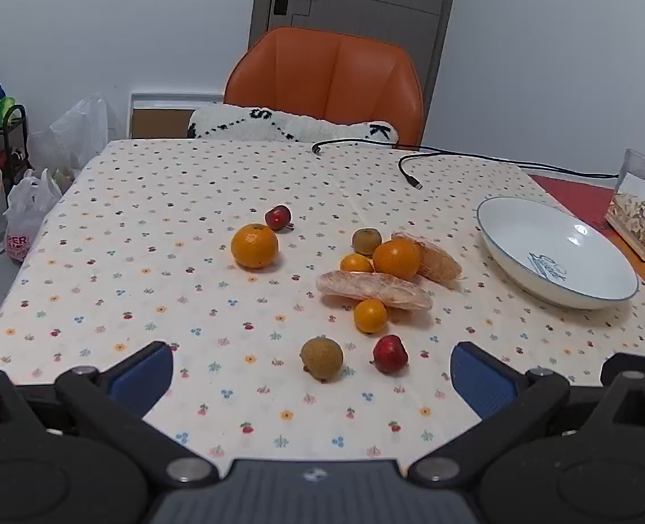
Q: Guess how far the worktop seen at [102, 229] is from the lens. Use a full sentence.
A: The worktop seen at [102, 229] is at a depth of 37.4 cm.
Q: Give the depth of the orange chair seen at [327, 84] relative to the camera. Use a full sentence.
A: Seen from the camera, the orange chair seen at [327, 84] lies at a depth of 100.9 cm.
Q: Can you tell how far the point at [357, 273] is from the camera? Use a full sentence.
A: Seen from the camera, the point at [357, 273] lies at a depth of 35.1 cm.
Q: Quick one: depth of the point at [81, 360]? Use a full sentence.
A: Seen from the camera, the point at [81, 360] lies at a depth of 24.5 cm.
